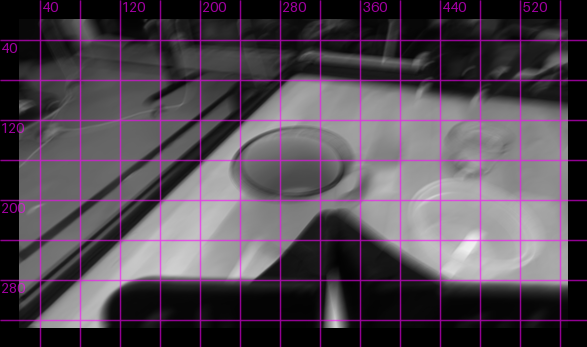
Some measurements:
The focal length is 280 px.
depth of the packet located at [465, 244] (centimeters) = 29
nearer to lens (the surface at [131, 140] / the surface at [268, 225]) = surface at [268, 225]
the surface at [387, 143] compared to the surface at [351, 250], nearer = surface at [351, 250]
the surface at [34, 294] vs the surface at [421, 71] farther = surface at [421, 71]
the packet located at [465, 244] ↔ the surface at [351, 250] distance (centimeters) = 28
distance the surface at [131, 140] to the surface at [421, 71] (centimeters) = 209
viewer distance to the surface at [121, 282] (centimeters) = 28
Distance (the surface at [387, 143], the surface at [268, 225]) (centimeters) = 28
